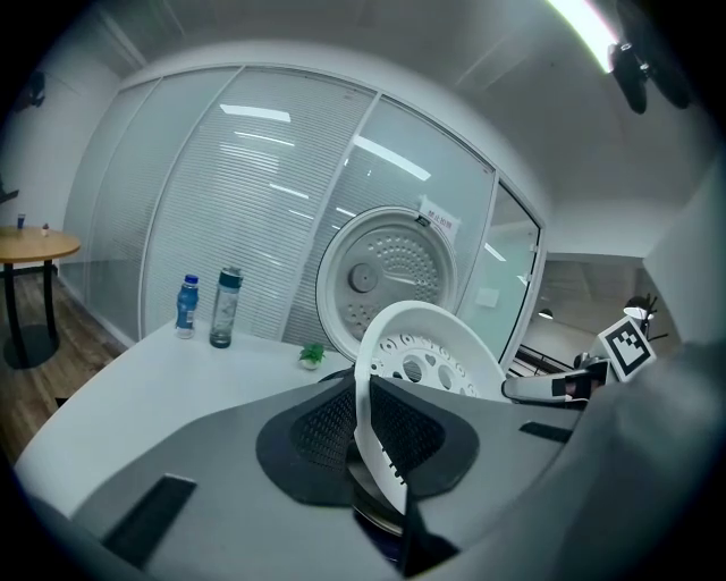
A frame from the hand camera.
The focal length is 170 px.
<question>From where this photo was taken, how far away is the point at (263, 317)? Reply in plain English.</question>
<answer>I'd estimate 0.898 meters.</answer>
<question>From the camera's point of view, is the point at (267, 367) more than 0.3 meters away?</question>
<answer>yes</answer>
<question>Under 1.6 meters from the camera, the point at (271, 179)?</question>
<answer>yes</answer>
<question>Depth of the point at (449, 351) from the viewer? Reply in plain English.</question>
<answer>Approximately 0.179 meters.</answer>
